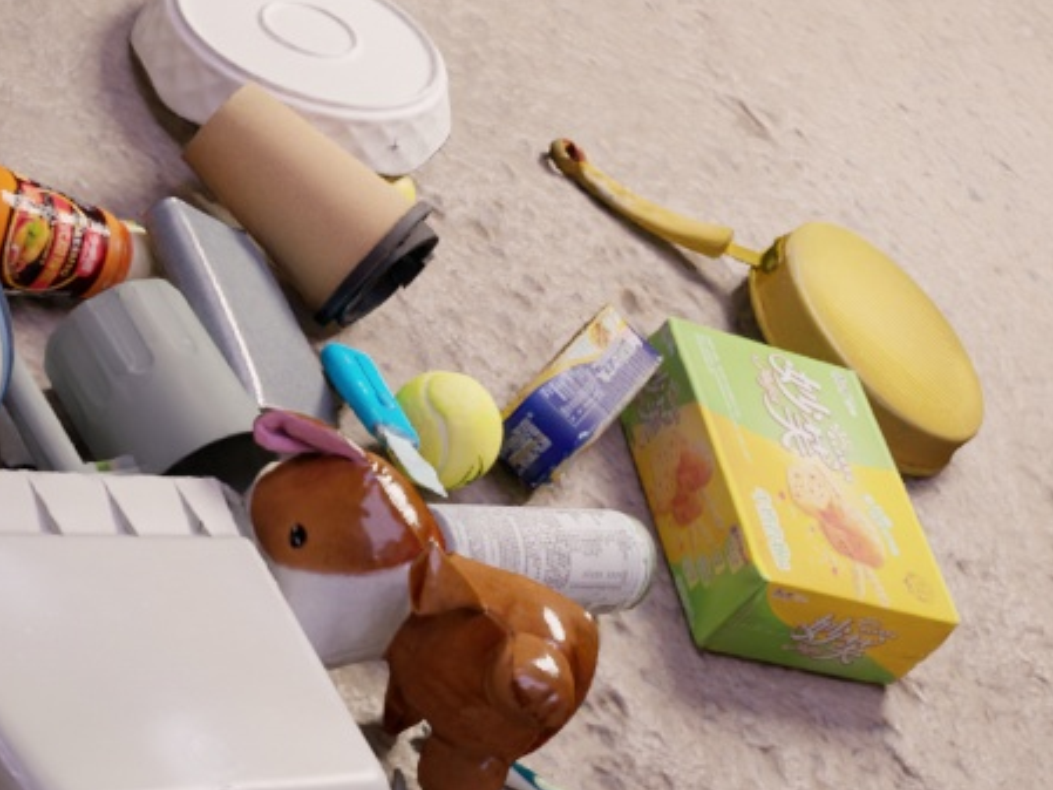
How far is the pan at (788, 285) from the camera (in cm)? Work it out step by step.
Edges: (562, 138), (941, 470)
Actual size across the line of sight: about 35.1 cm
Size in the image = sqrt((941 - 562)^2 + (470 - 138)^2) = 504 px
Focal length: about 2150 px
Distance from the camera = focal length * actual size / size in the image = 2150 * 35.1 / 504 = 149.7 cm
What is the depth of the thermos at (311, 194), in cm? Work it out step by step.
Edges: (235, 92), (397, 291)
Actual size across the line of sight: about 14.6 cm
Size in the image = sqrt((397 - 235)^2 + (291 - 92)^2) = 257 px
Distance from the camera = focal length * actual size / size in the image = 2150 * 14.6 / 257 = 122.1 cm
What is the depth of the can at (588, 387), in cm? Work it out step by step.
Edges: (636, 330), (505, 470)
Actual size across the line of sight: about 11.2 cm
Size in the image = sqrt((636 - 505)^2 + (470 - 330)^2) = 192 px
Distance from the camera = focal length * actual size / size in the image = 2150 * 11.2 / 192 = 125.4 cm
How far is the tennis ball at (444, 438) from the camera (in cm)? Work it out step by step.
Edges: (423, 372), (487, 474)
Actual size across the line of sight: about 6.6 cm
Size in the image = sqrt((487 - 423)^2 + (474 - 372)^2) = 120 px
Distance from the camera = focal length * actual size / size in the image = 2150 * 6.6 / 120 = 118.2 cm
